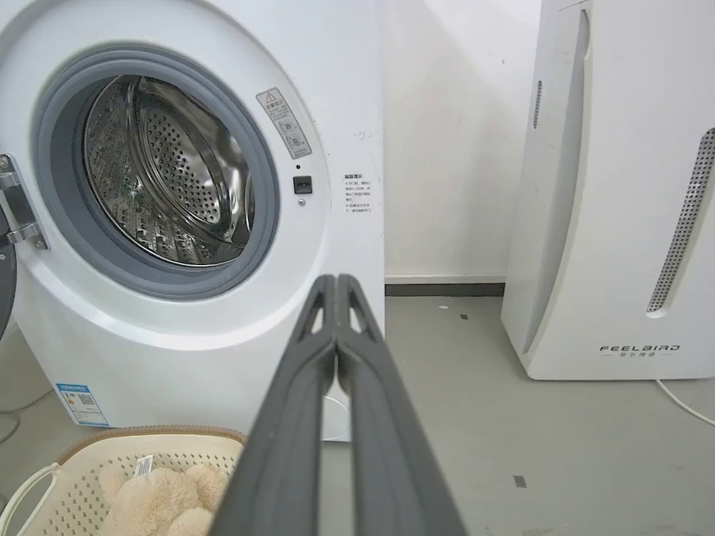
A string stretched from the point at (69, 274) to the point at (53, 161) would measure 171 mm.
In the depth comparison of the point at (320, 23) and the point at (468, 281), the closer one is the point at (320, 23).
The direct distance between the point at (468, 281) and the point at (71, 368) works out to 928 mm.
